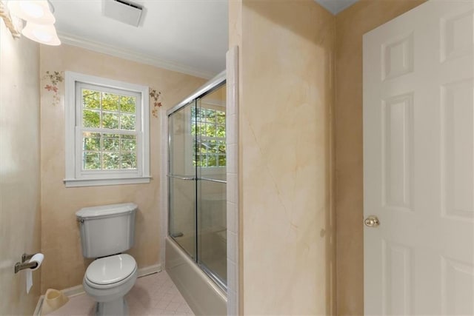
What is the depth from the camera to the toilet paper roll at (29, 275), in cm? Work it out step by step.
Edge pixels: (43, 254), (26, 293)
Actual span across the line of sight ~ 21.6 cm
Span in the image = sqrt((43 - 26)**2 + (293 - 254)**2) = 43 px
Focal length ~ 220 px
Distance from the camera = focal length * actual span / span in the image = 220 * 21.6 / 43 = 110.5 cm
